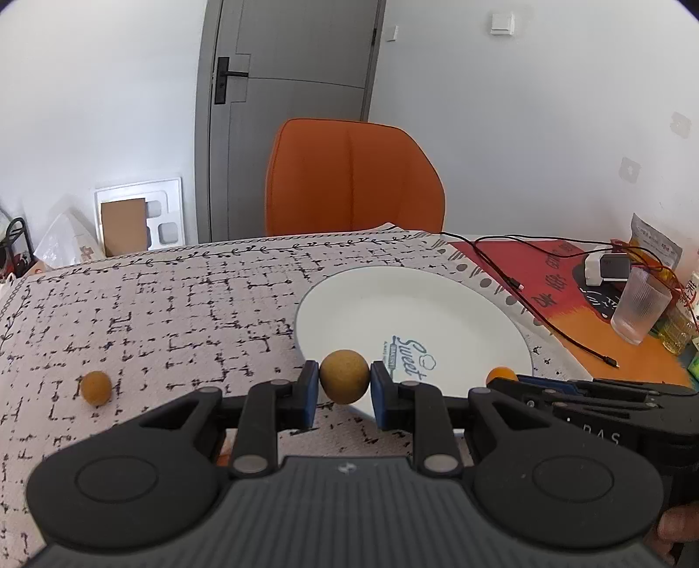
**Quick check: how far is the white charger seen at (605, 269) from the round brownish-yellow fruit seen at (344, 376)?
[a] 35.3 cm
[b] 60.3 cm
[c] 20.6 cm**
b

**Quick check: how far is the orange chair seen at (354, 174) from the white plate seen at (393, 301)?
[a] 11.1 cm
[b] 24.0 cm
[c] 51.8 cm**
c

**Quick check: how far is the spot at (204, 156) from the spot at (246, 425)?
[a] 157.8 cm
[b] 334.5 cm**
a

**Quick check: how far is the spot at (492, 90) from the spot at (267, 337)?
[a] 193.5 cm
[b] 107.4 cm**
b

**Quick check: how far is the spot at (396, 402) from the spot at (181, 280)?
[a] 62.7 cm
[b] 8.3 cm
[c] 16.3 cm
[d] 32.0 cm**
d

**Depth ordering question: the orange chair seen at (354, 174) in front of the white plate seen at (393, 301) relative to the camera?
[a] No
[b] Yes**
a

